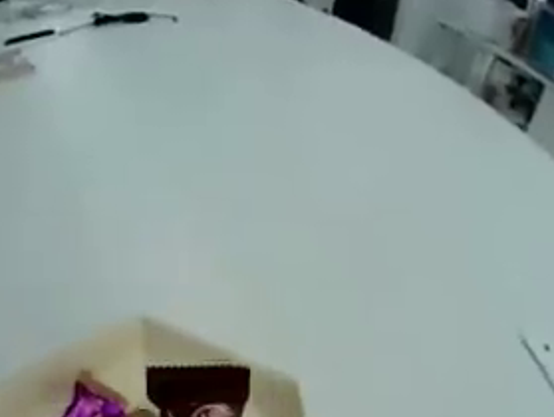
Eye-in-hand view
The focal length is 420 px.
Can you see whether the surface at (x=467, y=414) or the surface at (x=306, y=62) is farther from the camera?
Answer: the surface at (x=306, y=62)
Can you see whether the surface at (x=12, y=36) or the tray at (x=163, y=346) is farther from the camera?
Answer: the surface at (x=12, y=36)
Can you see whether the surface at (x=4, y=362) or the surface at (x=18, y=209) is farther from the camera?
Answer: the surface at (x=18, y=209)
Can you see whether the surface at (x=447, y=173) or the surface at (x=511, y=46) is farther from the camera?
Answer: the surface at (x=511, y=46)
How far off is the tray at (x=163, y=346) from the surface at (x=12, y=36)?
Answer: 36.1 inches
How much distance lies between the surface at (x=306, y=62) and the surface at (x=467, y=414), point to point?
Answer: 28.1 inches
